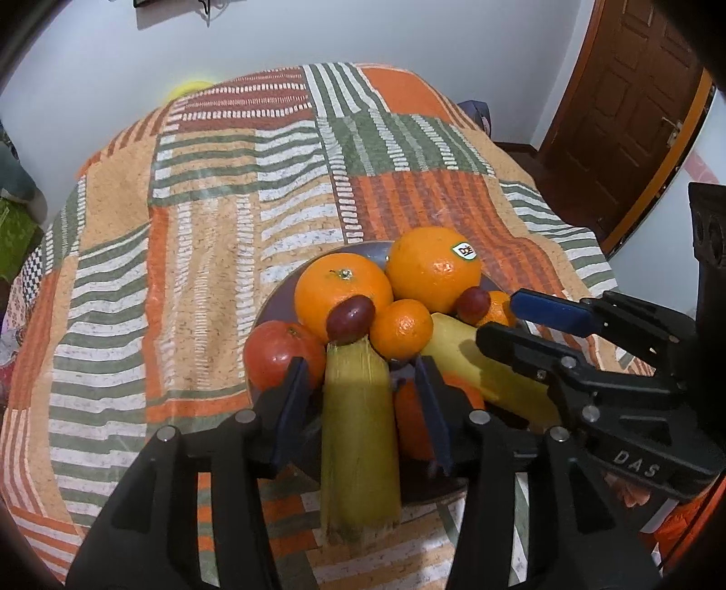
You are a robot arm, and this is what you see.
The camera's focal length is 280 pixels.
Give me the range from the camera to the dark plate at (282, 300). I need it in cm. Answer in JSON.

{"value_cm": 19.2}

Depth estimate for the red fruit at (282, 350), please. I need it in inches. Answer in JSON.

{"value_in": 5.4}

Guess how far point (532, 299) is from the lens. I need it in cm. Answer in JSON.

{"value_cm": 13.9}

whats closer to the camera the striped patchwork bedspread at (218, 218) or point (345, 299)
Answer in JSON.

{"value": "point (345, 299)"}

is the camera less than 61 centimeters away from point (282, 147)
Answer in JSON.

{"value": true}

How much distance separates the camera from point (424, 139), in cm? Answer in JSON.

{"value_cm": 30.3}

